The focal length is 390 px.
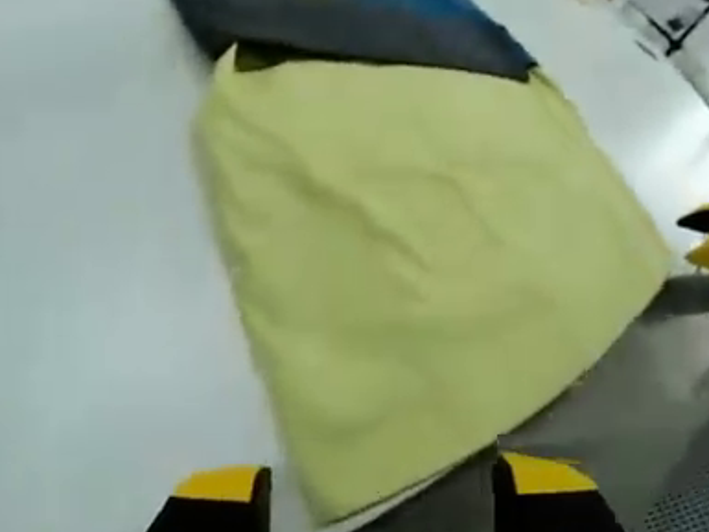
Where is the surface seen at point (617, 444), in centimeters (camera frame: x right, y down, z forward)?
(15.7, 10.7, 17.8)

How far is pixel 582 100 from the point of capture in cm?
36.5

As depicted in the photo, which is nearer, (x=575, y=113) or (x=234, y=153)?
(x=234, y=153)

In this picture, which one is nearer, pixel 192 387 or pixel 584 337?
pixel 192 387

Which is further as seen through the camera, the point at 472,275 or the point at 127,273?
the point at 472,275

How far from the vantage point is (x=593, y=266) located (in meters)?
0.228

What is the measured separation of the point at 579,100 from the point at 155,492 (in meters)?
0.488

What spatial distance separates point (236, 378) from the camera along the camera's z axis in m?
0.139

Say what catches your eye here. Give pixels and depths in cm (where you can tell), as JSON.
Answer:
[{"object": "garment", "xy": [418, 262], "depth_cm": 18.4}, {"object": "table", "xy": [28, 216]}]

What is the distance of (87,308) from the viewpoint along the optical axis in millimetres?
131

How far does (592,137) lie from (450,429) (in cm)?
32.9

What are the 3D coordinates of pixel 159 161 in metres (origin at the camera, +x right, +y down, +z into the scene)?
(-0.096, -0.051, 0.169)

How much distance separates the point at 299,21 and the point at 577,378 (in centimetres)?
29.6

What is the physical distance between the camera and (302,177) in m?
0.181

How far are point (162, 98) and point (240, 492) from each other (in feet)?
0.654

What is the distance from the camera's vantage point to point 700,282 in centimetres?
25.7

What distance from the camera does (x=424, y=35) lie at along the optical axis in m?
0.291

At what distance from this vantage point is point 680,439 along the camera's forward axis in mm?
195
